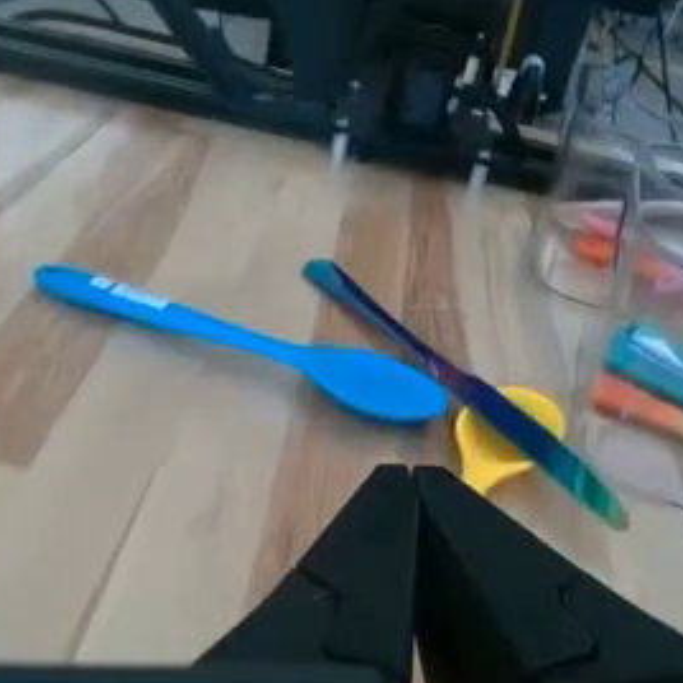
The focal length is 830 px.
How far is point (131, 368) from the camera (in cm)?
35.8
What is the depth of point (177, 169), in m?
0.54
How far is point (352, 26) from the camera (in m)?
0.25
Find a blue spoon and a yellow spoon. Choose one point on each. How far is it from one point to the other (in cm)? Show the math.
Blue spoon: at (365, 378), depth ≈ 36.4 cm
Yellow spoon: at (495, 460), depth ≈ 33.8 cm
Gap in the image plane ≈ 6.1 cm
Depth gap = 36.4 - 33.8 = 2.6 cm
Straight-line distance = √(gap in the image plane² + depth gap²) = √(6.1² + 2.6²) = 6.6 cm
